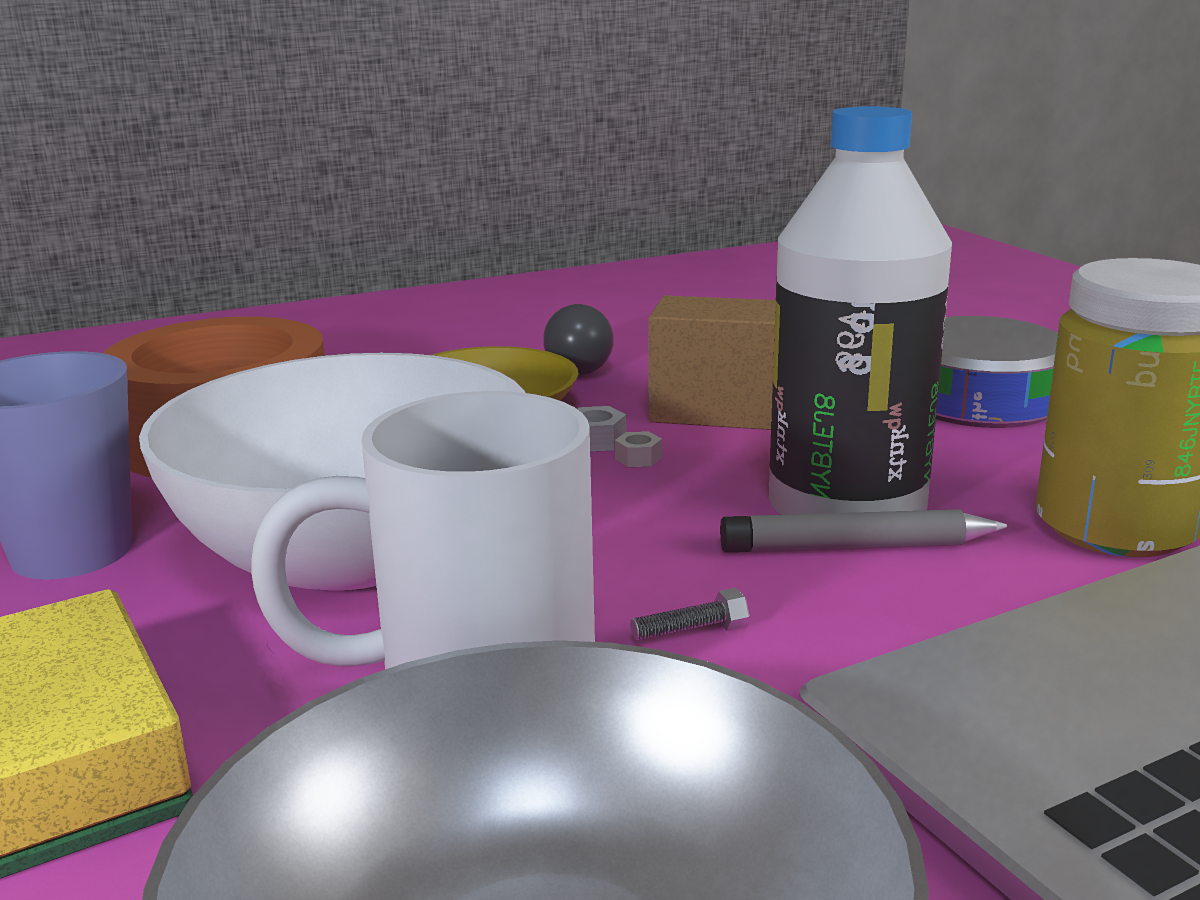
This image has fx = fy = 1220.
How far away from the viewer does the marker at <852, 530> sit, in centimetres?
48.4
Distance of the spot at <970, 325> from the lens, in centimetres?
64.9
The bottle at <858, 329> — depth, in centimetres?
47.1
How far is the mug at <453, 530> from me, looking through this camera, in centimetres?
34.4
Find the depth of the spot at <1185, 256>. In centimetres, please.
202.7
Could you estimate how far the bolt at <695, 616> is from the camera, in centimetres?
43.0
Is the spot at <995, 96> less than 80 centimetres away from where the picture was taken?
No
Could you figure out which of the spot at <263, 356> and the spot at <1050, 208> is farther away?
spot at <1050, 208>
